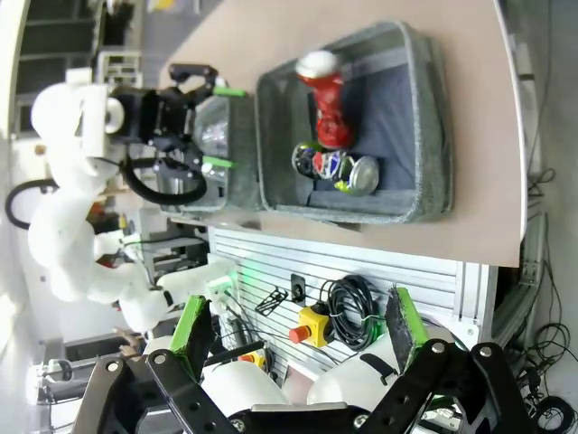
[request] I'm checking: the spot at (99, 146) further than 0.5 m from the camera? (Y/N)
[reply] N.
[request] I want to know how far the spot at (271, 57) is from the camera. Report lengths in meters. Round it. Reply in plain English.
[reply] It's roughly 0.6 m from the lens.
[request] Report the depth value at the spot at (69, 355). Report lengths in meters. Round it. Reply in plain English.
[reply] Close to 4.7 m.
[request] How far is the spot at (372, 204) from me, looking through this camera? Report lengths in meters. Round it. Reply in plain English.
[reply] It's 0.4 m away.
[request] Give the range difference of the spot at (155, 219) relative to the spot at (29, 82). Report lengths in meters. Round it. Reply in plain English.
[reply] Depth difference is -1.6 m.
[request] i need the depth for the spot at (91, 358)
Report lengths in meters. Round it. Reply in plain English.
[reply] The depth is 5.0 m.
